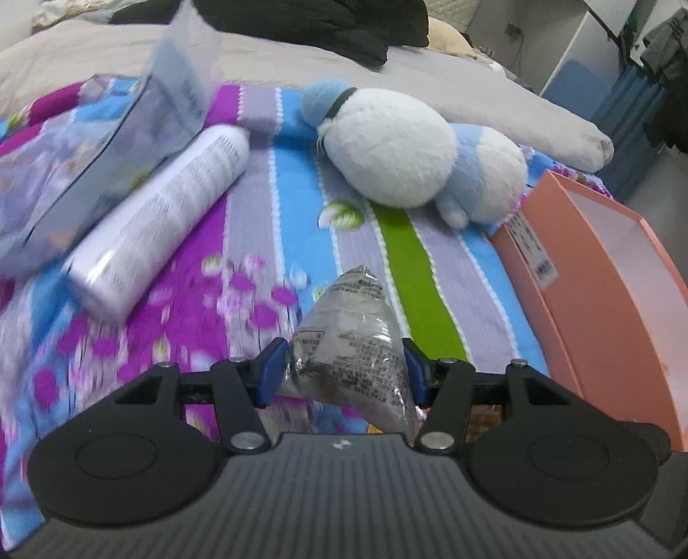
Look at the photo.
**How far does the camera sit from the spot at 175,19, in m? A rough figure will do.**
0.15 meters from the camera.

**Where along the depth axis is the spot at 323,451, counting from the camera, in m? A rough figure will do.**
Maybe 0.06 meters.

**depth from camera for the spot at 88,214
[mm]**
162 millimeters, roughly.

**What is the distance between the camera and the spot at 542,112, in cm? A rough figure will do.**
Maybe 71 centimeters.

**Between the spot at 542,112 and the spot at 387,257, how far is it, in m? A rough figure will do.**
Straight line: 0.80 meters.

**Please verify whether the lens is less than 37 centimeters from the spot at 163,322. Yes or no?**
Yes

